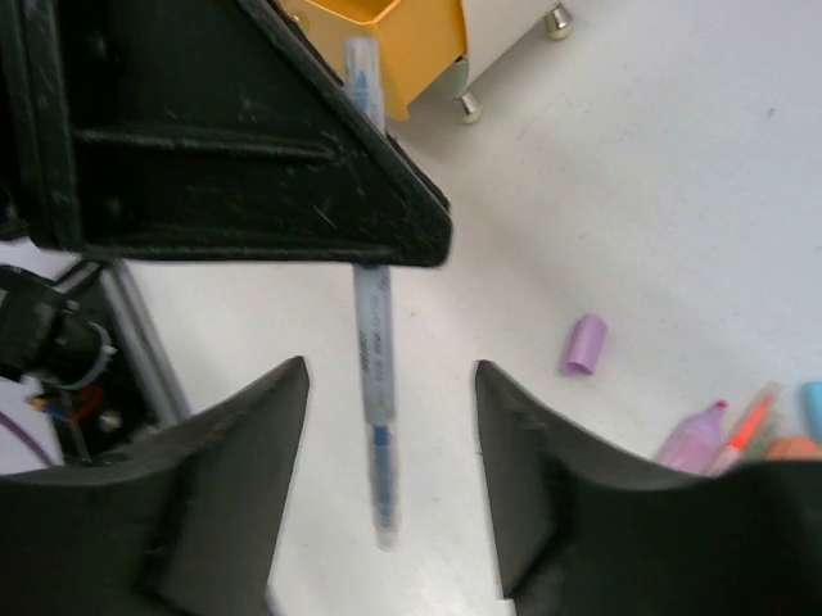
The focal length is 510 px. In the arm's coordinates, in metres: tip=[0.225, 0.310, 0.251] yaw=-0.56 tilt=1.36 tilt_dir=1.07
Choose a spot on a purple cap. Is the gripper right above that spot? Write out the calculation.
Purple cap: pixel (586, 343)
Spot straight below the gripper: (390, 371)
Error right in the image ≈ 0.075 m
Error up in the image ≈ 0.087 m
Image right, in the arm's axes = (cos(yaw), sin(yaw)) = (cos(-0.56), sin(-0.56)) = (0.847, -0.531)
Image up, in the arm's axes = (-sin(yaw), cos(yaw)) = (0.531, 0.847)
Move = error right × image right + error up × image up = 0.075 × (0.847, -0.531) + 0.087 × (0.531, 0.847) = (0.110, 0.034) m
New position = tip + move = (0.225, 0.310) + (0.110, 0.034) = (0.335, 0.344) m
Length of the move = √(0.110² + 0.034²) = 0.115 m
Lined up (within 0.02 m)? 0.115 ≥ 0.02, so no
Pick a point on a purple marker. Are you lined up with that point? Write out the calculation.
Purple marker: pixel (691, 445)
Spot straight below the gripper: (390, 371)
Error right in the image ≈ 0.129 m
Error up in the image ≈ 0.015 m (measured parallel to the ground, though from here the point appears below the landing spot)
Image right, in the arm's axes = (cos(yaw), sin(yaw)) = (cos(-0.56), sin(-0.56)) = (0.847, -0.531)
Image up, in the arm's axes = (-sin(yaw), cos(yaw)) = (0.531, 0.847)
Move = error right × image right + error up × image up = 0.129 × (0.847, -0.531) + 0.015 × (0.531, 0.847) = (0.117, -0.056) m
New position = tip + move = (0.225, 0.310) + (0.117, -0.056) = (0.342, 0.254) m
Length of the move = √(0.117² + (-0.056)²) = 0.130 m
Lined up (within 0.02 m)? 0.130 ≥ 0.02, so no
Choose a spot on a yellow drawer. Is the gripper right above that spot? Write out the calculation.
Yellow drawer: pixel (420, 32)
Spot straight below the gripper: (390, 371)
Error right in the image ≈ -0.008 m (measured parallel to the ground, though from here the point appears right of the landing spot)
Error up in the image ≈ 0.265 m
Image right, in the arm's axes = (cos(yaw), sin(yaw)) = (cos(-0.56), sin(-0.56)) = (0.847, -0.531)
Image up, in the arm's axes = (-sin(yaw), cos(yaw)) = (0.531, 0.847)
Move = error right × image right + error up × image up = -0.008 × (0.847, -0.531) + 0.265 × (0.531, 0.847) = (0.134, 0.229) m
New position = tip + move = (0.225, 0.310) + (0.134, 0.229) = (0.359, 0.539) m
Length of the move = √(0.134² + 0.229²) = 0.265 m
Lined up (within 0.02 m)? 0.265 ≥ 0.02, so no
